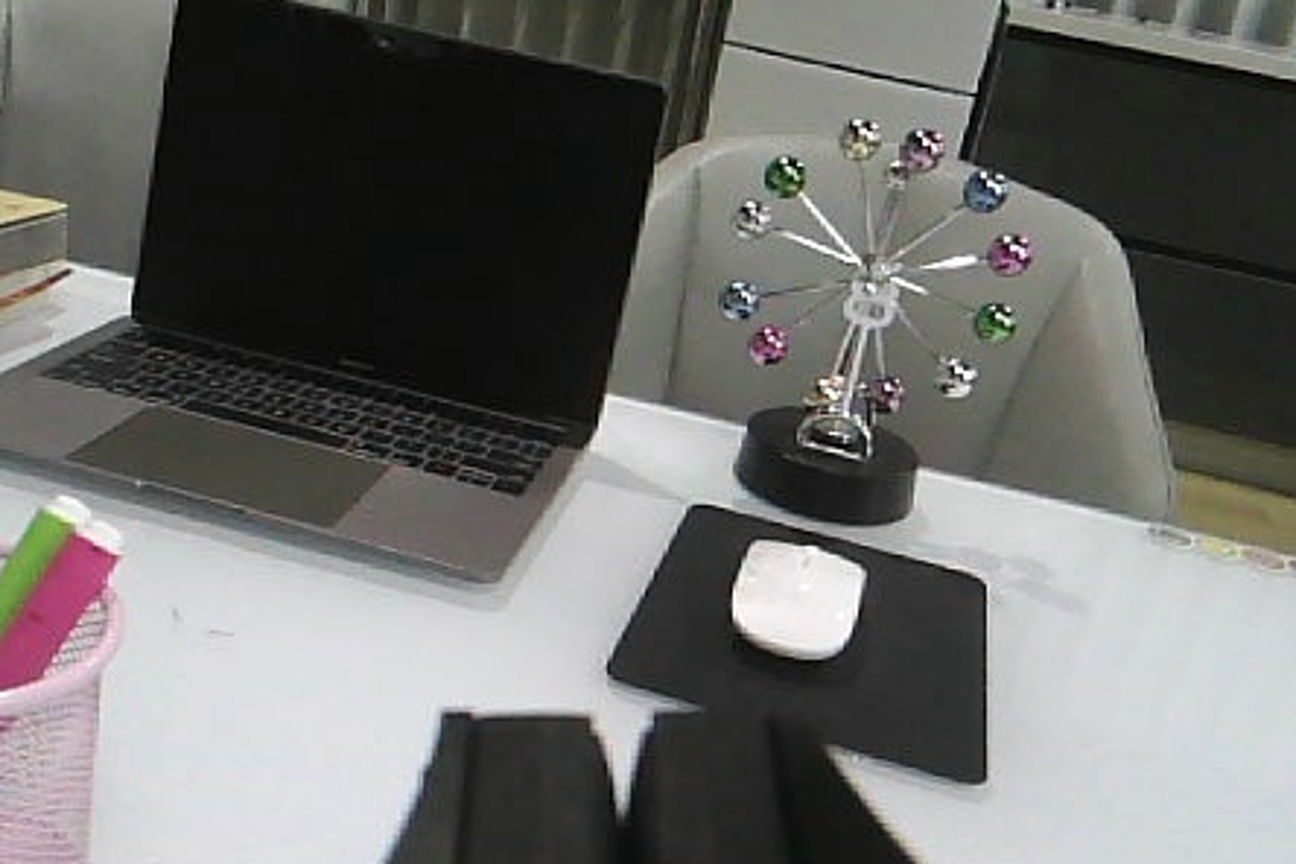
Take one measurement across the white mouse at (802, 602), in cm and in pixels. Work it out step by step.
Real size ≈ 5.8 cm
Edges: (733, 585), (858, 616)
Apparent size = √((858 - 733)² + (616 - 585)²) = 129 px
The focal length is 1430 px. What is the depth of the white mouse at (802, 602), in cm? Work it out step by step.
Distance = focal length × real size / apparent size = 1430 × 5.8 / 129 = 64.3 cm
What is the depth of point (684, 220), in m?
1.073
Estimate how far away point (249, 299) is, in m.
0.871
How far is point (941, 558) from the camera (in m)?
0.791
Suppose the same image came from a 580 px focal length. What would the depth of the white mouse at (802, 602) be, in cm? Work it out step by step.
Distance = focal length × real size / apparent size = 580 × 5.8 / 129 = 26.1 cm
